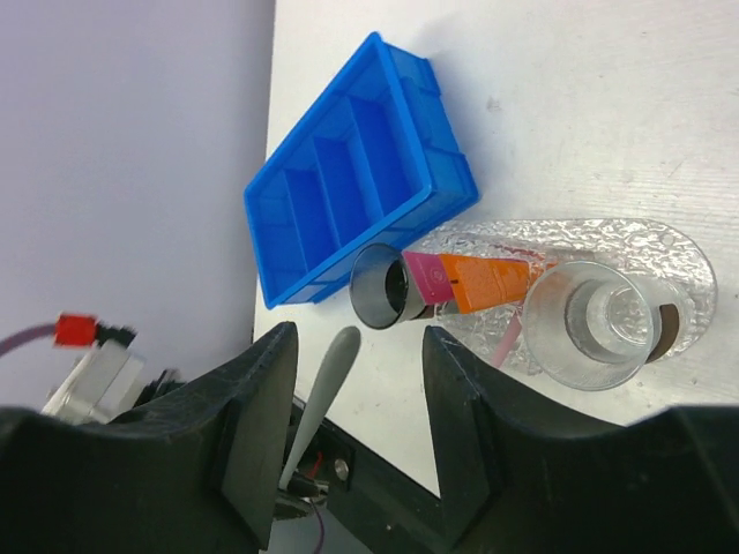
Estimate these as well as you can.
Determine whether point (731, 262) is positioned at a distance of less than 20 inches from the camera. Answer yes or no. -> yes
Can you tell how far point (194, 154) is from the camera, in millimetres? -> around 806 millimetres
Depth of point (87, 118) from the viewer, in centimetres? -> around 69.3 centimetres
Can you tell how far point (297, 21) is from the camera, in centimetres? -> around 73.8 centimetres
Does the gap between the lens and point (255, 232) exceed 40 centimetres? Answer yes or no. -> yes
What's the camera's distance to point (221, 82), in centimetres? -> around 81.5 centimetres
